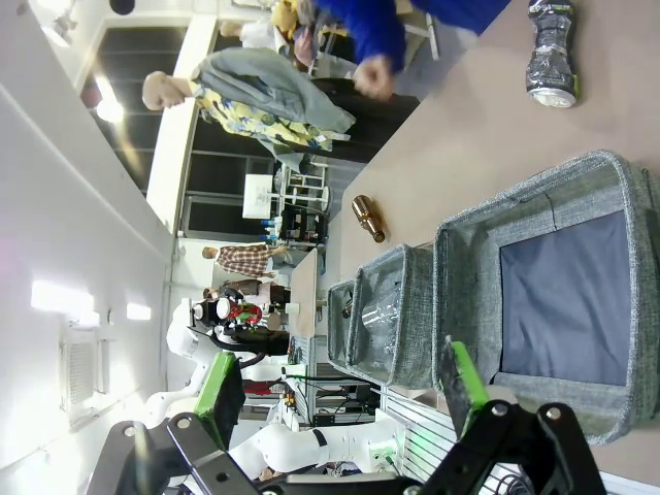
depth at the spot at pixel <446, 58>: 2.3 m
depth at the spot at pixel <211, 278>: 5.4 m
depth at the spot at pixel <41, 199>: 1.9 m
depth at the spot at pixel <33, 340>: 1.8 m
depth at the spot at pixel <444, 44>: 2.3 m
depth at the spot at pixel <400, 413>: 1.0 m
